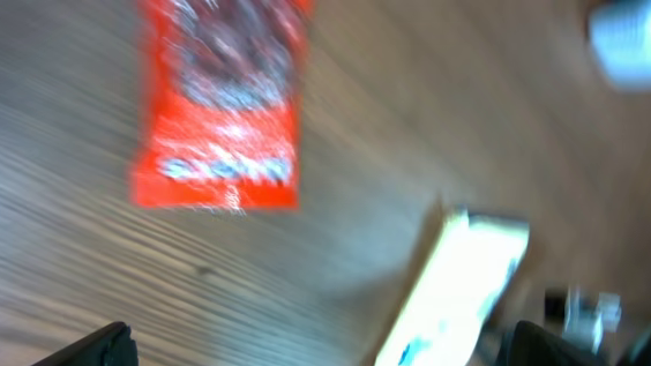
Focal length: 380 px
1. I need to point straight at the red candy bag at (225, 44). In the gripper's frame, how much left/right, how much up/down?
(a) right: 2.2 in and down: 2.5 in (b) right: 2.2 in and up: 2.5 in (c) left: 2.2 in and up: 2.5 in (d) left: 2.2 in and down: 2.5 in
c
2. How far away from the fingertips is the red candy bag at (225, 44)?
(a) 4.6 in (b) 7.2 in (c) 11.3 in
b
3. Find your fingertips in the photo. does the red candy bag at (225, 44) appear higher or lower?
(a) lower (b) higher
b
